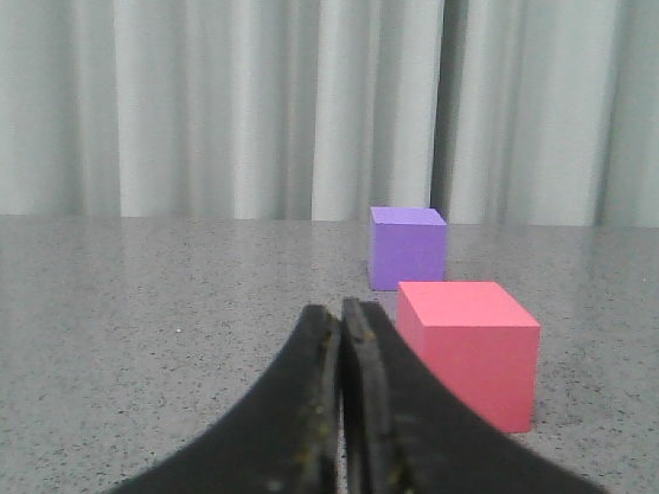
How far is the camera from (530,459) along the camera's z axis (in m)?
0.066

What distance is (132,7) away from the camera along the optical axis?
63.8cm

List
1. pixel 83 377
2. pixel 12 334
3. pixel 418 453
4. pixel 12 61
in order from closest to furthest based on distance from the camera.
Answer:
pixel 418 453, pixel 83 377, pixel 12 334, pixel 12 61

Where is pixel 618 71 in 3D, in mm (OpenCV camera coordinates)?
(356, -217, 706)

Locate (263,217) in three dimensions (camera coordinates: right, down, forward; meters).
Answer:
(-0.083, -0.038, 0.733)

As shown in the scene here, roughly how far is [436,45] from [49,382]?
0.537 meters

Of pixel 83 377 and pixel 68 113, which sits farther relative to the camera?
pixel 68 113

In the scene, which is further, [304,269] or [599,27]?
[599,27]

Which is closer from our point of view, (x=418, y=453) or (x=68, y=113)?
(x=418, y=453)

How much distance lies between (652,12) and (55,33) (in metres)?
0.711

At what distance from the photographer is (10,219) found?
0.687 m

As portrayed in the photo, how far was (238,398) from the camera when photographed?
32.9 centimetres

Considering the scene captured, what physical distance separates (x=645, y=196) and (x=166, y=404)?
675mm

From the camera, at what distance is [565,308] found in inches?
18.65

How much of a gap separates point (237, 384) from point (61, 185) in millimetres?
485

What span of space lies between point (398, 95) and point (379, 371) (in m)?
0.650

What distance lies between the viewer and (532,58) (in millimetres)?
708

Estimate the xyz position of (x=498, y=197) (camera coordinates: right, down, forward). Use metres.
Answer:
(0.221, -0.065, 0.757)

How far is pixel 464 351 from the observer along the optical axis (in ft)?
0.965

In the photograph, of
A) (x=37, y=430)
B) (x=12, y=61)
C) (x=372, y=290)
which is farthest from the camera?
(x=12, y=61)

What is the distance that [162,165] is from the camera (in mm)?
708

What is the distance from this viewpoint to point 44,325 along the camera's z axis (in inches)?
16.47

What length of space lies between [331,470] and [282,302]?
39.5 cm
